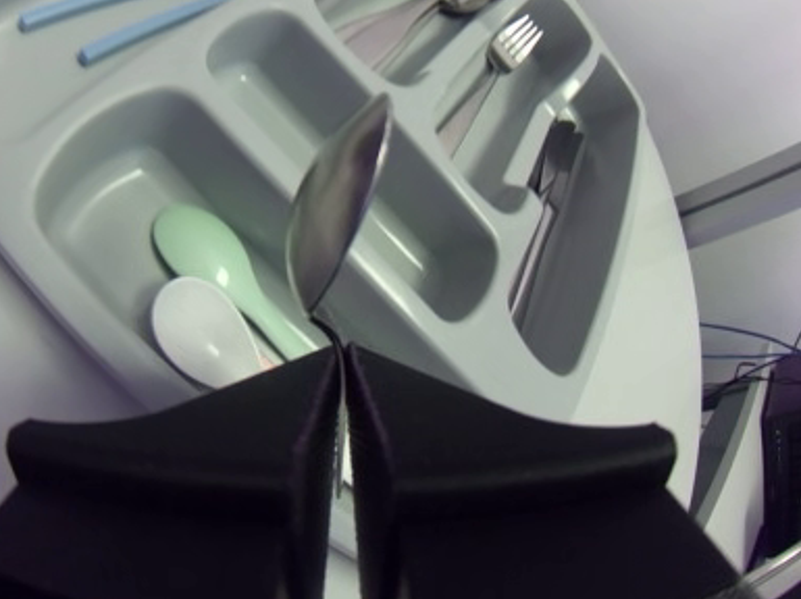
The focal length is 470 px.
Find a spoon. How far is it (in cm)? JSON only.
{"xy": [198, 246], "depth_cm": 14.5}
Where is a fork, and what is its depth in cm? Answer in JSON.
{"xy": [514, 44], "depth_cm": 30.3}
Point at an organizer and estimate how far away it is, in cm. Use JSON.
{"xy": [69, 148], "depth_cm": 11.1}
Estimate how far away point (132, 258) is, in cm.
13.9
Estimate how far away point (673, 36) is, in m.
0.512
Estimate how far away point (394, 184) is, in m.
0.176
